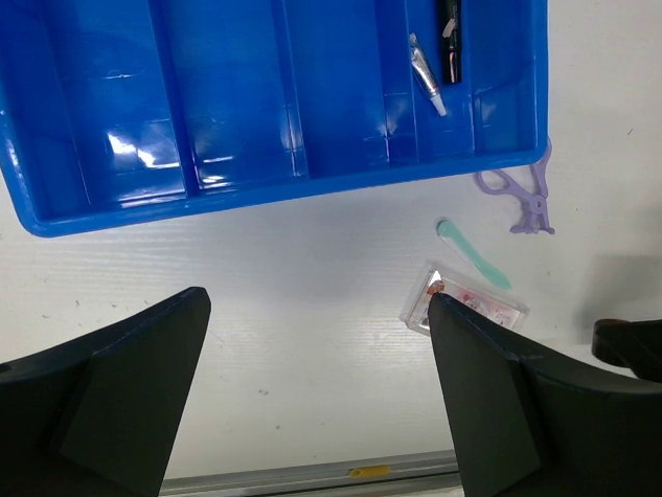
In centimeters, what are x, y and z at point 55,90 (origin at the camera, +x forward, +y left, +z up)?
(28.5, 19.2, 11.0)

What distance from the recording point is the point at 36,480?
6.9cm

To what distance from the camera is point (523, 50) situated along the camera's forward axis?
11.42 inches

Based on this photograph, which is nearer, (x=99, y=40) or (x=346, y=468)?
(x=99, y=40)

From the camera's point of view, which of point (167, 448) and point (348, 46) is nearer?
point (167, 448)

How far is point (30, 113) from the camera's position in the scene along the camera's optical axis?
24.7cm

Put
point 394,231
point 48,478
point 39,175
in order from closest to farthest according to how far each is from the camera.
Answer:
1. point 48,478
2. point 39,175
3. point 394,231

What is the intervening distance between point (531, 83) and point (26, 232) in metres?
0.388

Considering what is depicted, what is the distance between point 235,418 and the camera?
376 mm

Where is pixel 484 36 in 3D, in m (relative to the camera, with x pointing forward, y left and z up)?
(0.327, -0.123, 0.170)

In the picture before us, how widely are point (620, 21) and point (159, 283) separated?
1.562 feet

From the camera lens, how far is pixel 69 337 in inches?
13.02

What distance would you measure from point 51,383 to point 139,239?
28.0 cm

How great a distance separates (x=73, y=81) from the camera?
0.969 ft

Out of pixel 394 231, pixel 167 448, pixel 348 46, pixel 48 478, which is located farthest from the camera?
pixel 394 231

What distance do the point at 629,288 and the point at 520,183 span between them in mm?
189

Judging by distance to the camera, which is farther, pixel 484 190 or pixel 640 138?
pixel 640 138

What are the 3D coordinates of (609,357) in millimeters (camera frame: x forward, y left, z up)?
(391, -269, -105)

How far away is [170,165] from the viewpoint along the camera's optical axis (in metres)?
0.321

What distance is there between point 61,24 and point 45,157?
4.15 inches

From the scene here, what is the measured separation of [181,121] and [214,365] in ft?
0.675

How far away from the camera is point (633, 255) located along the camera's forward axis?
0.436m

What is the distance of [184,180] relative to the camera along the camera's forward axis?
0.935 feet
